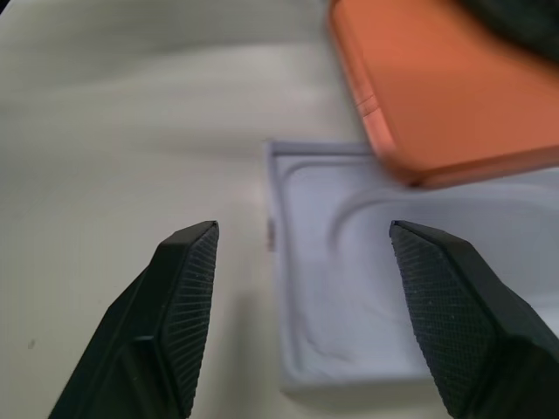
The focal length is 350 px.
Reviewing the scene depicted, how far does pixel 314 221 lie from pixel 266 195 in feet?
0.081

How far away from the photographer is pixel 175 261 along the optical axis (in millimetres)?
71

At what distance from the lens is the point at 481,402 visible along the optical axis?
0.061 m

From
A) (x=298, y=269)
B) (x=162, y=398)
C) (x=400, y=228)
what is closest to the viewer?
(x=162, y=398)

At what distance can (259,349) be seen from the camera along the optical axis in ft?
0.389

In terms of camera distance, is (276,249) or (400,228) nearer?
(400,228)

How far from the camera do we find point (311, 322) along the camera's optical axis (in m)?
0.126

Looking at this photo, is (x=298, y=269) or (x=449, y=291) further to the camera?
(x=298, y=269)

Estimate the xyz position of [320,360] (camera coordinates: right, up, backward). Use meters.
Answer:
(0.015, -0.052, -0.119)

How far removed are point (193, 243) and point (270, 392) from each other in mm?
64

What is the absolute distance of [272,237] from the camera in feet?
0.475

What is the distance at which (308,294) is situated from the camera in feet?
0.434

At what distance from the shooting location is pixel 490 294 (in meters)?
0.062

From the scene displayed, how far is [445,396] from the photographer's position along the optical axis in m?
0.070

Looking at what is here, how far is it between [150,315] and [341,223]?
10.8 cm

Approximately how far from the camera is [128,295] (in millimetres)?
65

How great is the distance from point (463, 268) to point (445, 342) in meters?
0.016

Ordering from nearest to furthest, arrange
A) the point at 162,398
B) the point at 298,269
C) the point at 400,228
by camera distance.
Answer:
the point at 162,398 → the point at 400,228 → the point at 298,269

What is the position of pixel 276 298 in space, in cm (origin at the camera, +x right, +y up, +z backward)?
(0.0, -3.3, -13.0)

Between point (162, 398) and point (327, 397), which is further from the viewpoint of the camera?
point (327, 397)

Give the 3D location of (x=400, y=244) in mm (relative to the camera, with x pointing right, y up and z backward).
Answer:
(34, -10, -94)

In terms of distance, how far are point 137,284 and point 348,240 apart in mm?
102
